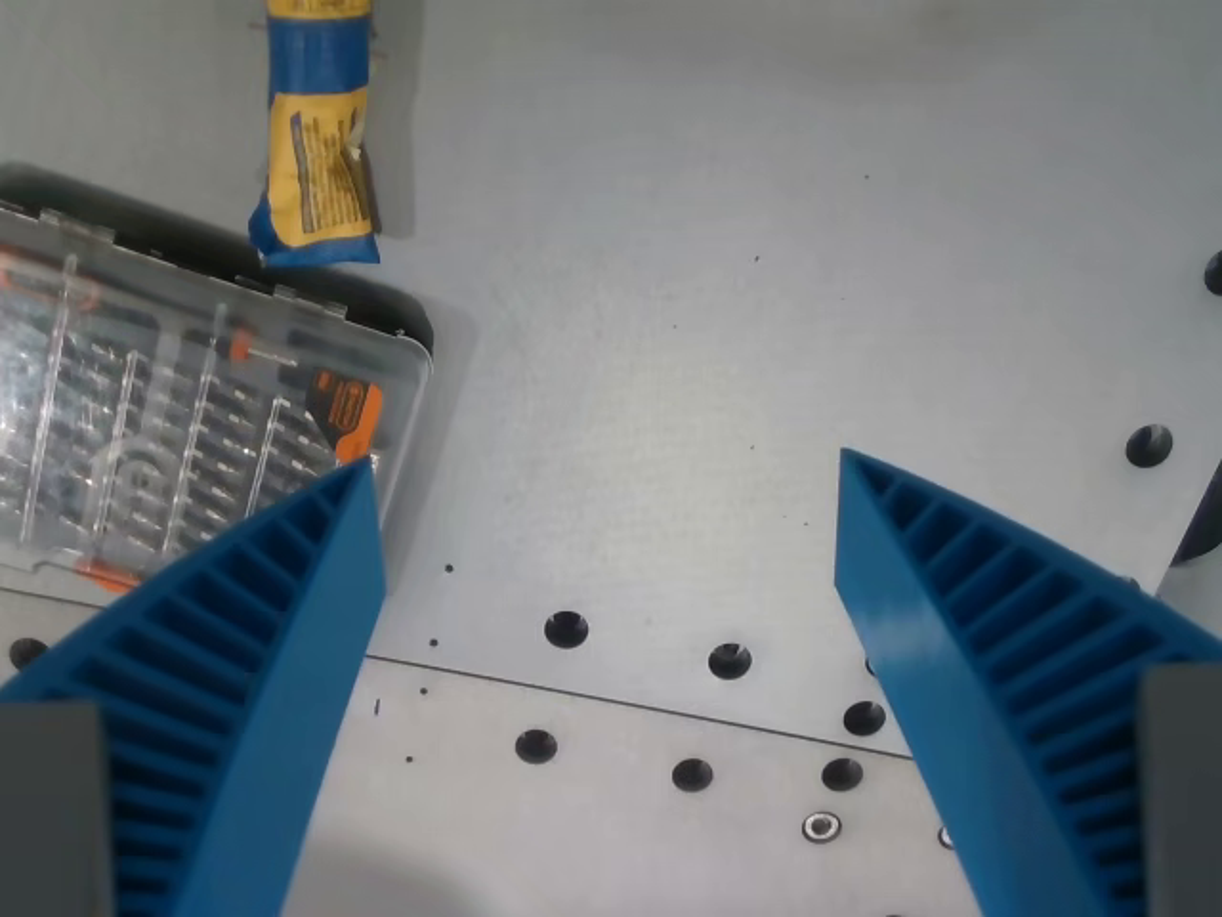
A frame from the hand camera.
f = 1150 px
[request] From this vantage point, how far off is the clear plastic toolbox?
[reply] Approximately 41.4 cm.
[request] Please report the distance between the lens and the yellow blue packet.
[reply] Approximately 37.5 cm.
